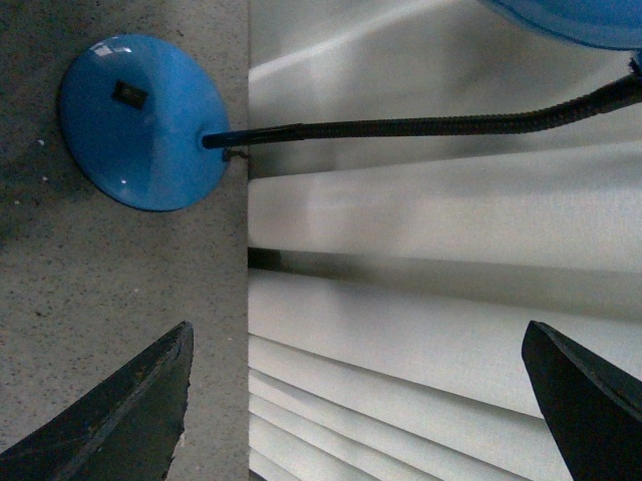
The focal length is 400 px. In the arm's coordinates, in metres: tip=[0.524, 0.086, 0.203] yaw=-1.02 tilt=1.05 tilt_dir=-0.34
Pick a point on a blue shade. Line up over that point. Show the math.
Blue shade: pixel (572, 20)
Where the gripper would land: (2, 288)
Error right in the image: about 0.038 m
Error up in the image: about 0.086 m
Image right, in the arm's axes = (cos(yaw), sin(yaw)) = (cos(-1.02), sin(-1.02)) = (0.523, -0.852)
Image up, in the arm's axes = (-sin(yaw), cos(yaw)) = (0.852, 0.523)
Move = error right * image right + error up * image up = 0.038 * (0.523, -0.852) + 0.086 * (0.852, 0.523) = (0.093, 0.013) m
Target = tip + move = (0.524, 0.086) + (0.093, 0.013) = (0.617, 0.099) m
Distance to move = sqrt(0.093^2 + 0.013^2) = 0.094 m
Lined up before the move (within 0.02 m)? 0.094 >= 0.02, so no
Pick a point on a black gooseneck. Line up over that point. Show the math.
Black gooseneck: pixel (421, 124)
Where the gripper would land: (2, 288)
Error right in the image: about 0.116 m
Error up in the image: about 0.095 m
Image right, in the arm's axes = (cos(yaw), sin(yaw)) = (cos(-1.02), sin(-1.02)) = (0.523, -0.852)
Image up, in the arm's axes = (-sin(yaw), cos(yaw)) = (0.852, 0.523)
Move = error right * image right + error up * image up = 0.116 * (0.523, -0.852) + 0.095 * (0.852, 0.523) = (0.142, -0.049) m
Target = tip + move = (0.524, 0.086) + (0.142, -0.049) = (0.666, 0.037) m
Distance to move = sqrt(0.142^2 + (-0.049)^2) = 0.150 m
Lined up before the move (within 0.02 m)? 0.150 >= 0.02, so no
